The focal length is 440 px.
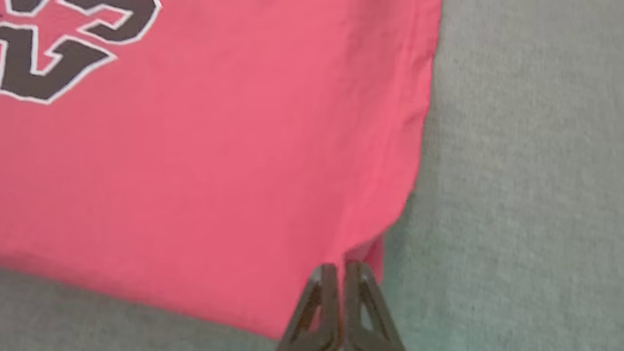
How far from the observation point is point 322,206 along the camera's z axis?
16.7cm

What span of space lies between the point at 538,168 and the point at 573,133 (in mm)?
30

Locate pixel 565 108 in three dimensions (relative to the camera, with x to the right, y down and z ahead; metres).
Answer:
(0.122, -0.032, 0.210)

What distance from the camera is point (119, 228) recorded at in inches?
6.42

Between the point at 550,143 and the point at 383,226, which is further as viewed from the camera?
the point at 550,143

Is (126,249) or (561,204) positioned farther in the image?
(561,204)

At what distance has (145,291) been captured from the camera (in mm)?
153

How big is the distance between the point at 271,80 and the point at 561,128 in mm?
135

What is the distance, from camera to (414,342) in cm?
14.9

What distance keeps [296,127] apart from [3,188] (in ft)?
0.375

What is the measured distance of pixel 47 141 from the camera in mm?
183

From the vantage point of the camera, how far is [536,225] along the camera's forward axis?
17.4cm

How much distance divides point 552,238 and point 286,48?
0.475 feet

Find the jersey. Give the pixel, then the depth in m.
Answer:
[78,92], 0.199 m

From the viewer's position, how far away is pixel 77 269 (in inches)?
6.11

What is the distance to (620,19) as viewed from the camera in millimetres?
255

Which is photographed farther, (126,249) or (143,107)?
(143,107)

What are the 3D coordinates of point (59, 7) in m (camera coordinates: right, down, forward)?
(-0.123, -0.082, 0.233)
